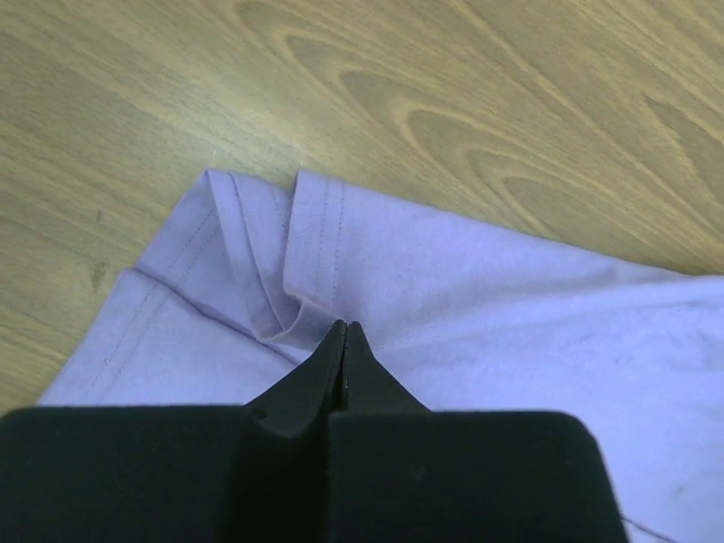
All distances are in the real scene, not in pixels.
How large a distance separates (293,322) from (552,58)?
7.03 inches

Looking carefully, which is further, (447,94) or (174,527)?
(447,94)

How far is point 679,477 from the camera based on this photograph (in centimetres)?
27.0

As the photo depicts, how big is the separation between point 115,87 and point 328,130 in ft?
0.294

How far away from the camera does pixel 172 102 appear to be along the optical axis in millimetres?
186

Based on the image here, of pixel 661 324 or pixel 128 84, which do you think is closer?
pixel 128 84

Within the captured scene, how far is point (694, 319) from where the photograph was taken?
0.793 ft

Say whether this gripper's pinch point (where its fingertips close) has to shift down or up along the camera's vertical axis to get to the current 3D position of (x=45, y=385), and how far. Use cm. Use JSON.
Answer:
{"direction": "down", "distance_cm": 2.9}

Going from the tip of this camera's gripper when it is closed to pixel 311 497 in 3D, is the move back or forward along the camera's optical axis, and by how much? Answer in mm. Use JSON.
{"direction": "back", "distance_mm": 91}

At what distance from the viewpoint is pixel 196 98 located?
0.616 feet

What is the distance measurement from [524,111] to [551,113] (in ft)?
0.049

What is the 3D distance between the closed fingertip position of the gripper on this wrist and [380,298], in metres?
0.064

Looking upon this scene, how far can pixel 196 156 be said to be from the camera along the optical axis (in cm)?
19.1

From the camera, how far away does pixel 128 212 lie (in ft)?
0.622

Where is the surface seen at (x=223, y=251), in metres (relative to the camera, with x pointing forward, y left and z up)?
(0.198, 0.063, 0.011)

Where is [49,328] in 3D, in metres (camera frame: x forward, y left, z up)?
(0.191, 0.137, -0.023)

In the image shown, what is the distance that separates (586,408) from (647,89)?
0.569 ft

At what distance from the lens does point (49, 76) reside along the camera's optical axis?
0.580 feet

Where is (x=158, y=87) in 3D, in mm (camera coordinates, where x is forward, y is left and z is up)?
(185, 87, 80)

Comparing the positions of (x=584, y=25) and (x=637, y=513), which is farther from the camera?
(x=637, y=513)

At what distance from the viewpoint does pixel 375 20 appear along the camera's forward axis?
197 mm

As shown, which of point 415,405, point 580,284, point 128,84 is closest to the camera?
point 415,405

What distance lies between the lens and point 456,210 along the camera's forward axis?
0.217 m

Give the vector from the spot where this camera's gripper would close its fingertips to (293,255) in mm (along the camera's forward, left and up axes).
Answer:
(48, 25, 28)

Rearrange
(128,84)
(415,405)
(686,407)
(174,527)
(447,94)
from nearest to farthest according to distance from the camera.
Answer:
(174,527) < (415,405) < (128,84) < (447,94) < (686,407)

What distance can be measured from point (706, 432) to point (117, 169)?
35.2cm

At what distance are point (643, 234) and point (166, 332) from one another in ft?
0.811
